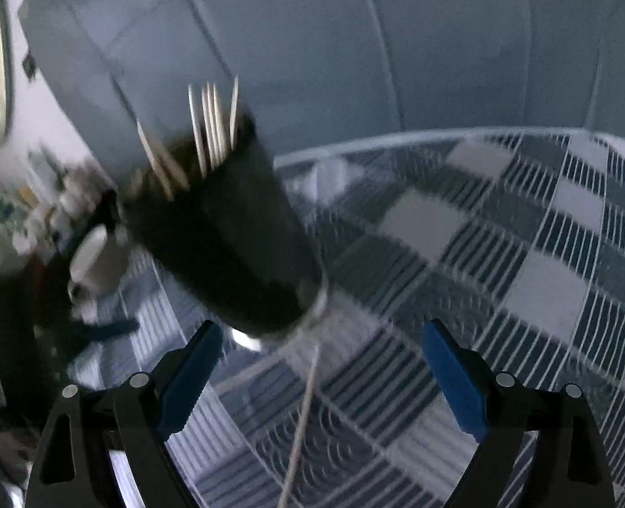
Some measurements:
Prompt: Tell me the distance between the spot at pixel 477,270 and the loose chopstick at pixel 299,434.
Response: 20.2 cm

Prompt: The mug at pixel 94,259: less than 17 cm from camera? (Y/N)
Response: N

Prompt: Please tell me the depth of the loose chopstick at pixel 299,434 as seen from the camera.
Response: 17.8 cm

Prompt: Give me the range from the camera to the spot at pixel 468,42.
Response: 22.4 cm

Prompt: Determine whether the spot at pixel 91,195 is positioned farther from the camera than the spot at pixel 477,270. (Y/N)
Response: Y

